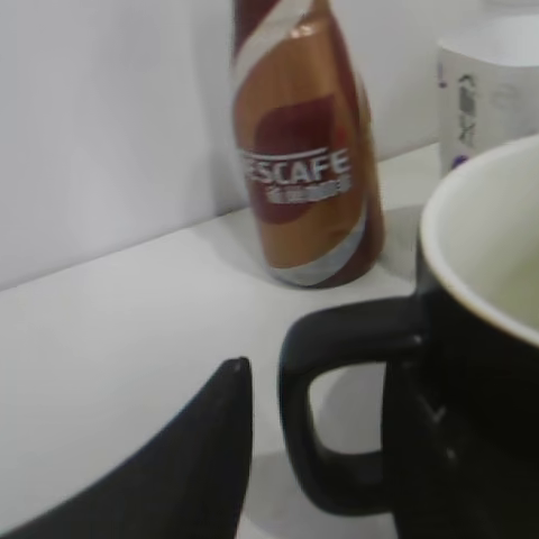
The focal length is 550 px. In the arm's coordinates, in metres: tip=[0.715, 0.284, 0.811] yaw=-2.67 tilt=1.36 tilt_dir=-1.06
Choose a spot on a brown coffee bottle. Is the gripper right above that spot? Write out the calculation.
Brown coffee bottle: pixel (302, 118)
Where the gripper would land: (344, 530)
Offset right in the picture ≈ 0.001 m
Offset up in the picture ≈ 0.114 m
Picture right, in the arm's axes = (cos(yaw), sin(yaw)) = (cos(-2.67), sin(-2.67)) = (-0.891, -0.454)
Picture up, in the arm's axes = (-sin(yaw), cos(yaw)) = (0.454, -0.891)
Move = offset right × picture right + offset up × picture up = 0.001 × (-0.891, -0.454) + 0.114 × (0.454, -0.891) = (0.051, -0.102) m
Goal = tip + move = (0.715, 0.284) + (0.051, -0.102) = (0.766, 0.182) m
Distance to move = √(0.051² + (-0.102)²) = 0.114 m
Lined up (within 0.02 m)? 0.114 ≥ 0.02, so no
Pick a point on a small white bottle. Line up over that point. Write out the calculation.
Small white bottle: pixel (537, 66)
Where the gripper would land: (344, 530)
Offset right in the picture ≈ 0.072 m
Offset up in the picture ≈ 0.081 m
Picture right, in the arm's axes = (cos(yaw), sin(yaw)) = (cos(-2.67), sin(-2.67)) = (-0.891, -0.454)
Picture up, in the arm's axes = (-sin(yaw), cos(yaw)) = (0.454, -0.891)
Move = offset right × picture right + offset up × picture up = 0.072 × (-0.891, -0.454) + 0.081 × (0.454, -0.891) = (-0.027, -0.105) m
Goal = tip + move = (0.715, 0.284) + (-0.027, -0.105) = (0.688, 0.179) m
Distance to move = √((-0.027)² + (-0.105)²) = 0.108 m
Lined up before moving (within 0.02 m)? 0.108 ≥ 0.02, so no
